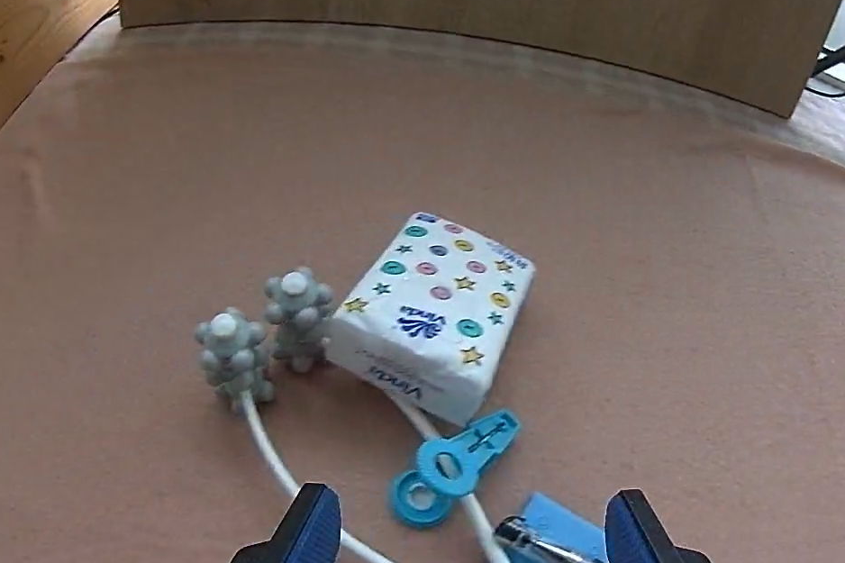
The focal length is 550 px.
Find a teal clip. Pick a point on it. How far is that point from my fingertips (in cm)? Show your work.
Where the fingertips would meet: at (472, 492), depth ≈ 13.1 cm
Teal clip: at (448, 467), depth ≈ 17.9 cm
Forward = object depth − fingertip depth = 17.9 − 13.1 = 4.8 cm
Right of the fingertips ≈ -0.8 cm
Down from the fingertips ≈ 0.5 cm
Distance = √(forward² + right² + down²) = √(4.8² + (-0.8)² + 0.5²) = 4.9 cm
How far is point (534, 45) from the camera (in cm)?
35.7
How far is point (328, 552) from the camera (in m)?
0.103
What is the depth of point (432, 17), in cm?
34.2
